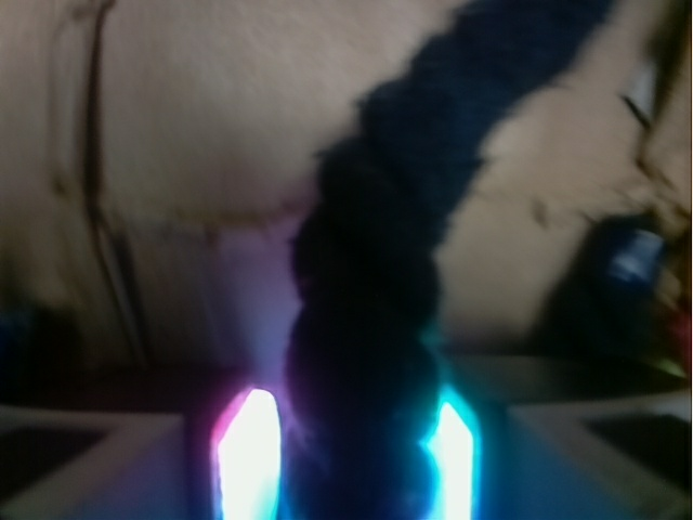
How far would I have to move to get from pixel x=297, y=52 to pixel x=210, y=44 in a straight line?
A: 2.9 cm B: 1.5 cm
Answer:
B
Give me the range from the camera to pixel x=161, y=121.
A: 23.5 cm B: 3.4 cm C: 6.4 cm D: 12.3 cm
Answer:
C
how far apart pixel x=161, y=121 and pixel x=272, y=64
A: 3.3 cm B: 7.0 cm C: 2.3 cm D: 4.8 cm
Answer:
C
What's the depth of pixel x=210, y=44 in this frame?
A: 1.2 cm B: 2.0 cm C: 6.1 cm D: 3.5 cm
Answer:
C
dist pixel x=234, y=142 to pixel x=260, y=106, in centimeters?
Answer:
0.8 cm
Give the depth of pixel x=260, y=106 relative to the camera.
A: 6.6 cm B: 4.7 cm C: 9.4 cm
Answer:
A
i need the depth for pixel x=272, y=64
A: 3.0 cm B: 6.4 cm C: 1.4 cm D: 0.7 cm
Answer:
B
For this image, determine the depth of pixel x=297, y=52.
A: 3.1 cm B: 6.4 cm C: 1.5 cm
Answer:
B
